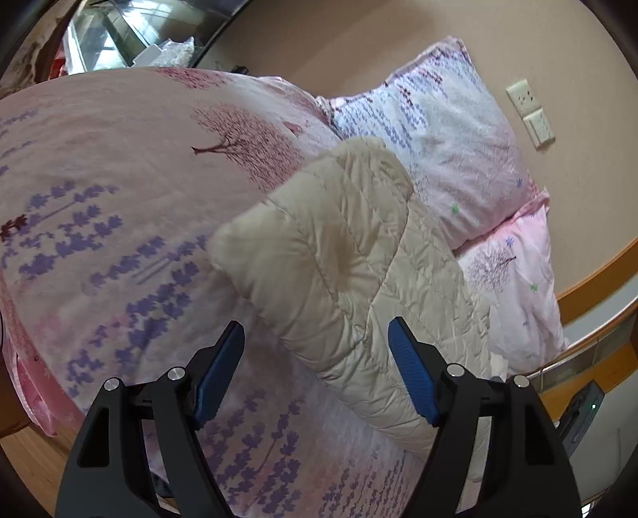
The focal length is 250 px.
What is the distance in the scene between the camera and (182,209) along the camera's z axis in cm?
12.4

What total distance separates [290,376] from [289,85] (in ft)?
1.435

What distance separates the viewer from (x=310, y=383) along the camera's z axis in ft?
0.458

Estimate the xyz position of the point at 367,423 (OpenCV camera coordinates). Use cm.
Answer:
(3.8, 12.7, 15.5)

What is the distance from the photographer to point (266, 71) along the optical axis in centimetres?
52.6

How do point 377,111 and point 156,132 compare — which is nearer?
point 156,132

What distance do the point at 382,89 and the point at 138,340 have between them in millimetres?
562

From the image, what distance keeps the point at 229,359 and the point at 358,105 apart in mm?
491

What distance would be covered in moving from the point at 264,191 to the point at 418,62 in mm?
512

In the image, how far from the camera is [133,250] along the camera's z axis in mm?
93

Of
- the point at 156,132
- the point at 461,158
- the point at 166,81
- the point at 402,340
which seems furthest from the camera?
the point at 461,158

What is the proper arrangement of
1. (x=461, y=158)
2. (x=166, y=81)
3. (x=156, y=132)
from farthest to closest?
(x=461, y=158)
(x=166, y=81)
(x=156, y=132)

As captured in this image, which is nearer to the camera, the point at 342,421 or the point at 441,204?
the point at 342,421

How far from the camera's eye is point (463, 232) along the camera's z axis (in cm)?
47.1

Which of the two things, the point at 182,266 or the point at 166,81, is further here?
the point at 166,81

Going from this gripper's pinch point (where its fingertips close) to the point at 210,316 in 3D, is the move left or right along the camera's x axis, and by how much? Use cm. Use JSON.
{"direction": "left", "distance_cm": 5.4}

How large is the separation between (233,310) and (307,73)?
63.8cm

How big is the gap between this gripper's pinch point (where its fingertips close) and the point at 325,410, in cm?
6.4

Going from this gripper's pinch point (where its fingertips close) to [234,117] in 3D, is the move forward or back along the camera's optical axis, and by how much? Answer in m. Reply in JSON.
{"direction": "forward", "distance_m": 0.072}

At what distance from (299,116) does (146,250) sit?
0.328 metres

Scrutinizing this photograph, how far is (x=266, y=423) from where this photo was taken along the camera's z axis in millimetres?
105

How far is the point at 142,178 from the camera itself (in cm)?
10.8

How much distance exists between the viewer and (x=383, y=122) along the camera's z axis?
40.8cm

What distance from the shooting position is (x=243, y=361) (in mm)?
115

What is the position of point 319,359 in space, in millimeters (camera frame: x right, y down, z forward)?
(1, 51, 117)

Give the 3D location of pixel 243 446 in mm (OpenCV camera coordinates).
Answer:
(-36, 91, 89)

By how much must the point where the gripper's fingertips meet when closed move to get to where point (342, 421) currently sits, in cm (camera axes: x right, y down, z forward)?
(1.7, 7.7, 1.0)
